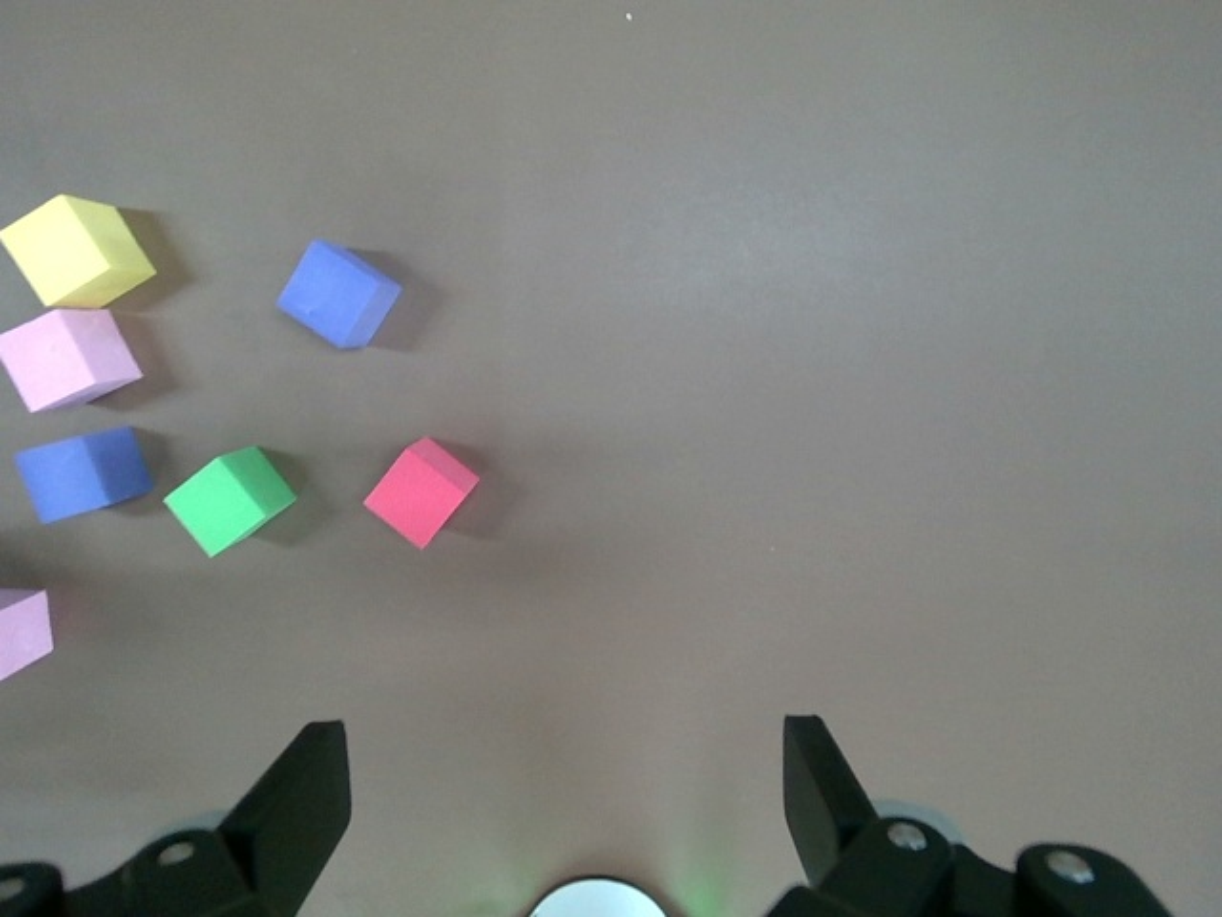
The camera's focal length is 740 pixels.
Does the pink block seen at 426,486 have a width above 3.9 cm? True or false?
True.
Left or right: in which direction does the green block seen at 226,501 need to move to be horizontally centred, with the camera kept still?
Right.
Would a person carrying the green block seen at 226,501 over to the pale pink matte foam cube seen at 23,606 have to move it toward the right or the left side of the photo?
Left.
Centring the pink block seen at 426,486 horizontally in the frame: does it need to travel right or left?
Right.
